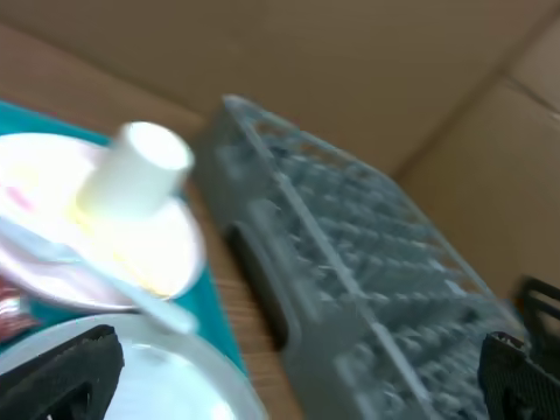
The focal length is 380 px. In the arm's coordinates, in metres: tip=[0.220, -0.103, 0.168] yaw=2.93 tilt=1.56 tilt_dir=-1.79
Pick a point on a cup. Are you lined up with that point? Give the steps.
Cup: pixel (142, 165)
Going straight down, the gripper lands: below the picture
Offset right in the picture ≈ -0.076 m
Offset up in the picture ≈ 0.207 m
Picture right, in the arm's axes = (cos(yaw), sin(yaw)) = (cos(2.93), sin(2.93)) = (-0.978, 0.210)
Picture up, in the arm's axes = (-sin(yaw), cos(yaw)) = (-0.210, -0.978)
Move = offset right × picture right + offset up × picture up = -0.076 × (-0.978, 0.210) + 0.207 × (-0.210, -0.978) = (0.031, -0.218) m
New position = tip + move = (0.220, -0.103) + (0.031, -0.218) = (0.251, -0.321) m
Distance to move = √(0.031² + (-0.218)²) = 0.220 m
Lined up (within 0.02 m)? 0.220 ≥ 0.02, so no
